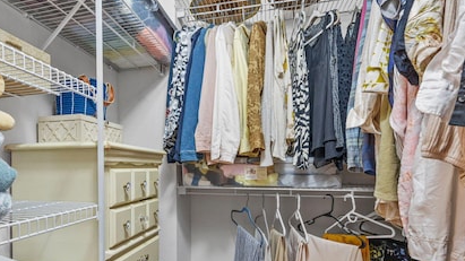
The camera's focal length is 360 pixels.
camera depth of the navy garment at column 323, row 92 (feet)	5.2
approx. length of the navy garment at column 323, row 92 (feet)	2.1
